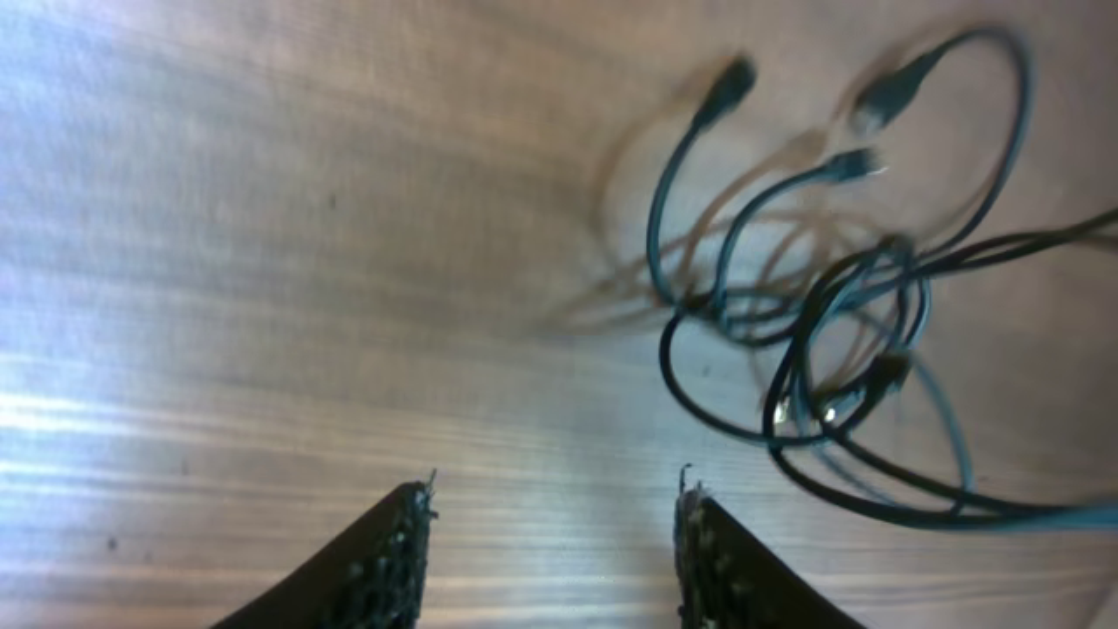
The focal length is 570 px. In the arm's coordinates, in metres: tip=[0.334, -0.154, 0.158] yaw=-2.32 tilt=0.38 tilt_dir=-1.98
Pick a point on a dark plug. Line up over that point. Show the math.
Dark plug: pixel (736, 81)
Going straight down, the gripper lands at: (418, 272)
Error right in the image ≈ 0.154 m
Error up in the image ≈ 0.082 m
Image right, in the arm's axes = (cos(yaw), sin(yaw)) = (cos(-2.32), sin(-2.32)) = (-0.681, -0.732)
Image up, in the arm's axes = (-sin(yaw), cos(yaw)) = (0.732, -0.681)
Move = error right * image right + error up * image up = 0.154 * (-0.681, -0.732) + 0.082 * (0.732, -0.681) = (-0.045, -0.169) m
New position = tip + move = (0.334, -0.154) + (-0.045, -0.169) = (0.289, -0.323) m
Length of the move = sqrt((-0.045)^2 + (-0.169)^2) = 0.175 m
Already lined up (within 0.02 m)? 0.175 >= 0.02, so no
